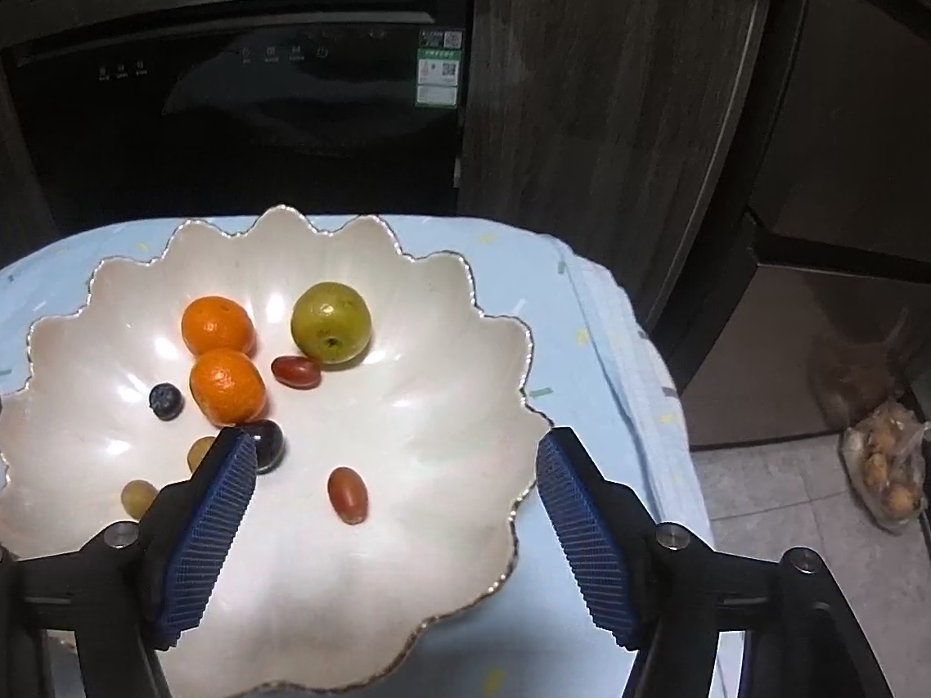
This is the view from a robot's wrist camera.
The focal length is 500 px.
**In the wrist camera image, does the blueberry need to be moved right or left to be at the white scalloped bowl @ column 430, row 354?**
right

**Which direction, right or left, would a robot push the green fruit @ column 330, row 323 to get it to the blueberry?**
left

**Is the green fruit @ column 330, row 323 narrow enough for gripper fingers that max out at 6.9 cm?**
yes

